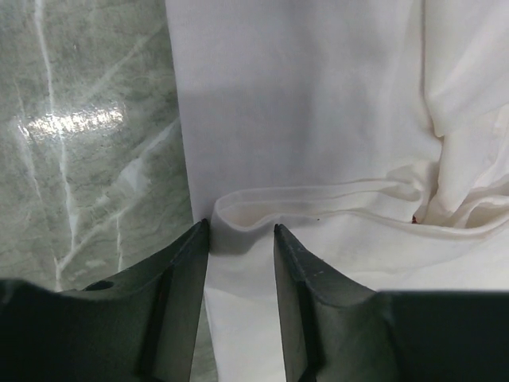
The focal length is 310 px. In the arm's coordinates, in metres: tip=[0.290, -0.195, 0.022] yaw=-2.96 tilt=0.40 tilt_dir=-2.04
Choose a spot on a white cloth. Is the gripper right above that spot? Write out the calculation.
White cloth: at (354, 115)
Spot straight below the gripper: (241, 230)
Gap right in the image ≈ 0.051 m
Gap up in the image ≈ 0.052 m
Image right, in the arm's axes = (cos(yaw), sin(yaw)) = (cos(-2.96), sin(-2.96)) = (-0.984, -0.181)
Image up, in the arm's axes = (-sin(yaw), cos(yaw)) = (0.181, -0.984)
Move = gap right × image right + gap up × image up = 0.051 × (-0.984, -0.181) + 0.052 × (0.181, -0.984) = (-0.041, -0.060) m
Target = tip + move = (0.290, -0.195) + (-0.041, -0.060) = (0.249, -0.255) m
Distance to move = √((-0.041)² + (-0.060)²) = 0.073 m
Lined up (within 0.02 m)? 0.073 ≥ 0.02, so no
